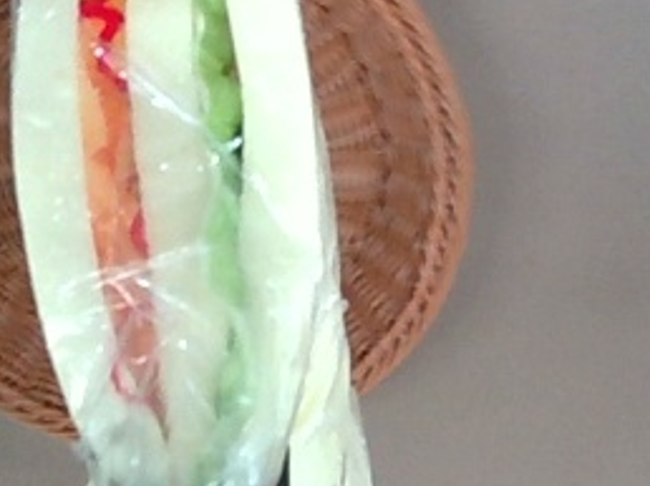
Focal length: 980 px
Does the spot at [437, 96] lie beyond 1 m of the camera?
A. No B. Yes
A. No
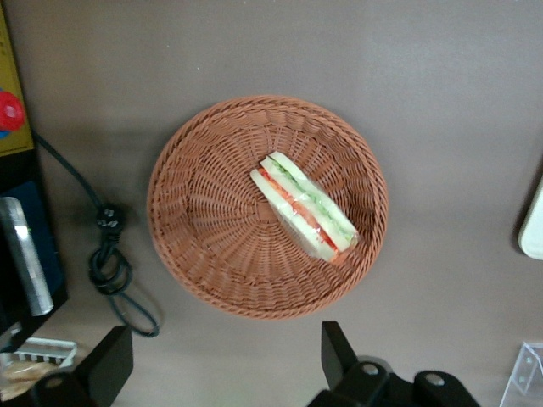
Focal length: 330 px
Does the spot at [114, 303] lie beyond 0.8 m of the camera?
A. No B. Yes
A. No
